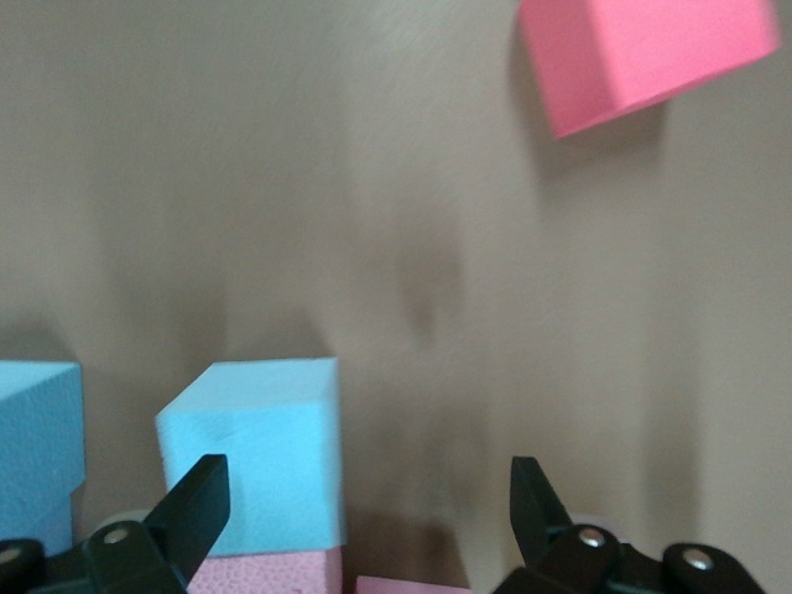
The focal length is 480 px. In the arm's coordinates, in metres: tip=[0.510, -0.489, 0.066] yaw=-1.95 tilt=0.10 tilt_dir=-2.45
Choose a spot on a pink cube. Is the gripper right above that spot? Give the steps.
Pink cube: pixel (611, 58)
Going straight down, the gripper lands at: (366, 408)
Gap right in the image ≈ 0.088 m
Gap up in the image ≈ 0.144 m
Image right, in the arm's axes = (cos(yaw), sin(yaw)) = (cos(-1.95), sin(-1.95)) = (-0.370, -0.929)
Image up, in the arm's axes = (-sin(yaw), cos(yaw)) = (0.929, -0.370)
Move = gap right × image right + gap up × image up = 0.088 × (-0.370, -0.929) + 0.144 × (0.929, -0.370) = (0.101, -0.135) m
New position = tip + move = (0.510, -0.489) + (0.101, -0.135) = (0.611, -0.624) m
Distance to move = √(0.101² + (-0.135)²) = 0.169 m
Lined up (within 0.02 m)? 0.169 ≥ 0.02, so no
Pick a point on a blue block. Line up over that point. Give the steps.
Blue block: pixel (42, 436)
Going straight down, the gripper lands at: (366, 408)
Gap right in the image ≈ -0.136 m
Gap up in the image ≈ 0.004 m
Image right, in the arm's axes = (cos(yaw), sin(yaw)) = (cos(-1.95), sin(-1.95)) = (-0.370, -0.929)
Image up, in the arm's axes = (-sin(yaw), cos(yaw)) = (0.929, -0.370)
Move = gap right × image right + gap up × image up = -0.136 × (-0.370, -0.929) + 0.004 × (0.929, -0.370) = (0.054, 0.125) m
New position = tip + move = (0.510, -0.489) + (0.054, 0.125) = (0.564, -0.364) m
Distance to move = √(0.054² + 0.125²) = 0.136 m
Lined up already (within 0.02 m)? 0.136 ≥ 0.02, so no
